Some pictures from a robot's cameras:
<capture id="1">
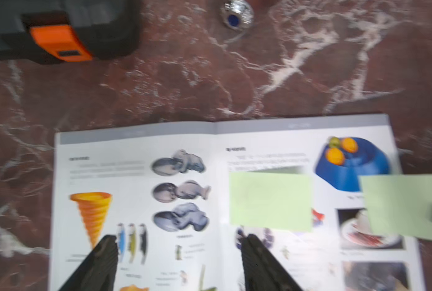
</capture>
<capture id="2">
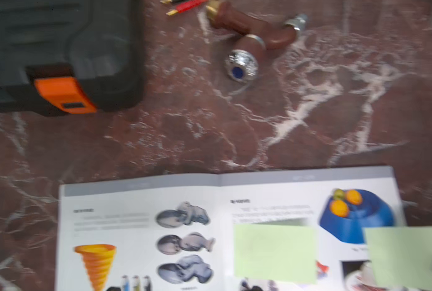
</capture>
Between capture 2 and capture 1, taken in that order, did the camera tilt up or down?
Down
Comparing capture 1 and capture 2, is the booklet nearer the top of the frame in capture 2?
No
